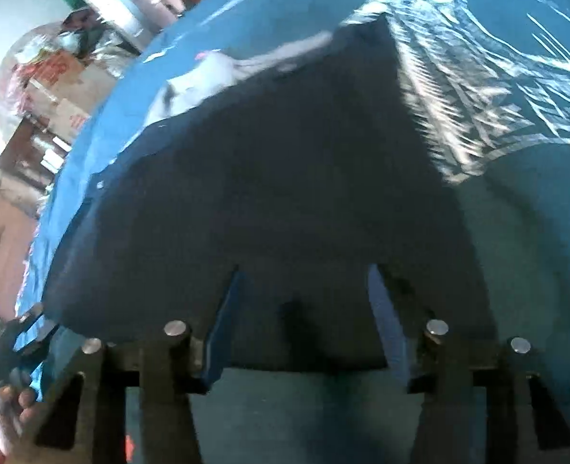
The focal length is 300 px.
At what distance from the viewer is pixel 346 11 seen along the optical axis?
293 mm

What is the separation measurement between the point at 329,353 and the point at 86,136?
41.43 inches

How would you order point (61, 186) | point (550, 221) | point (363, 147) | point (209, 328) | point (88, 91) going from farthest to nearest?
point (88, 91), point (61, 186), point (363, 147), point (550, 221), point (209, 328)

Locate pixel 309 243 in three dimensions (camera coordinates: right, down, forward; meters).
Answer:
(0.015, 0.007, 0.175)

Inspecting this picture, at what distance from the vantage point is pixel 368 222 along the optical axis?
0.164 metres

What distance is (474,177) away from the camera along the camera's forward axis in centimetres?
14.5

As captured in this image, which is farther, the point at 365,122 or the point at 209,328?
the point at 365,122

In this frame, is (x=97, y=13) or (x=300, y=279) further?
(x=97, y=13)

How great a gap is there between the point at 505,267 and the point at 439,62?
0.169 m

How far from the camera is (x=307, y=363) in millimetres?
146

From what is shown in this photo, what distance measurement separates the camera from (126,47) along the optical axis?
1.823 meters

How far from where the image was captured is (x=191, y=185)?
252mm

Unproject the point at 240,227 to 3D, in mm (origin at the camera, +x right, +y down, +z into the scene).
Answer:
(-31, -3, 204)

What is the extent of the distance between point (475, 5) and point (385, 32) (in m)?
0.101

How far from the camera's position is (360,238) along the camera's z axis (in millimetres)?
162

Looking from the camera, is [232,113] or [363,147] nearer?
[363,147]

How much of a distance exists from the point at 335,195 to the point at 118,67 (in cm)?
233.9

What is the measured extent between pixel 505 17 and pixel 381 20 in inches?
5.40

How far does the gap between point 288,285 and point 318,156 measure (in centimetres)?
9.3

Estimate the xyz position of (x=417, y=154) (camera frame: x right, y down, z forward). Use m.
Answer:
(0.085, -0.049, 0.171)

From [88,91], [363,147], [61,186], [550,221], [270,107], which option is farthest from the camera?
[88,91]

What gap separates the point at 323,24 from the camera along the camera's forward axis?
12.13 inches

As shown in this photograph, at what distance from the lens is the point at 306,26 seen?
0.330 m
